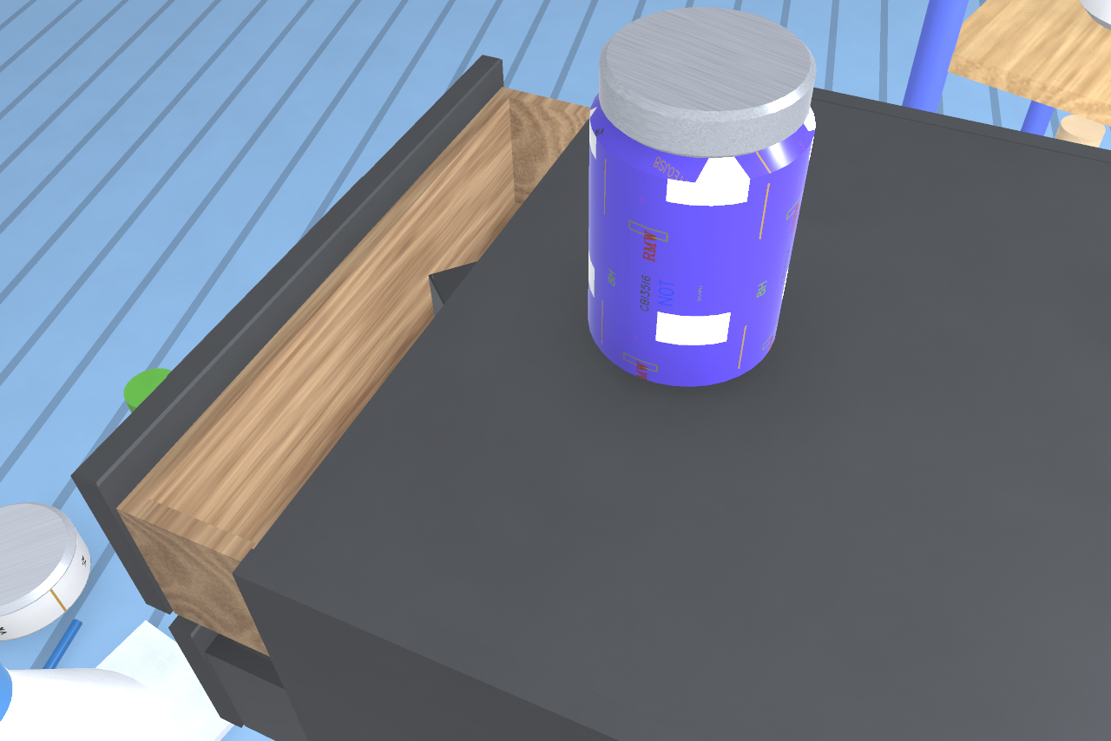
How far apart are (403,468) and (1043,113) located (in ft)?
2.329

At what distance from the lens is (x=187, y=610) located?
1.308ft

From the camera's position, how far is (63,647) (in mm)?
621

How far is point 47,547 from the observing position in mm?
635

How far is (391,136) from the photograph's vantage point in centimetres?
100.2

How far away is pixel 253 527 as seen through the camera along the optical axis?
42.8 cm

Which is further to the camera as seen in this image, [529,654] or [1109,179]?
[1109,179]

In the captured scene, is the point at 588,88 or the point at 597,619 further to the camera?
the point at 588,88

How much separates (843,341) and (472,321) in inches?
5.31

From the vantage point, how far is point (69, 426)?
75.0 cm

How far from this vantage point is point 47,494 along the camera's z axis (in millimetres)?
708

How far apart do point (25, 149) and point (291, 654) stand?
0.852 m

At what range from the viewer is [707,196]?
288mm

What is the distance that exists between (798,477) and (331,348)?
215 millimetres

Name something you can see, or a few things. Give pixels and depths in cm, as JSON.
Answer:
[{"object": "jar", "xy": [695, 191], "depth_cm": 28.7}]

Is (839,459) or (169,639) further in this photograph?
(169,639)

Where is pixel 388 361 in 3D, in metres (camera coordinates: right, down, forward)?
(-0.081, -0.004, 0.497)

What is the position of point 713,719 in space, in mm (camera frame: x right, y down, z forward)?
(42, 93, 271)
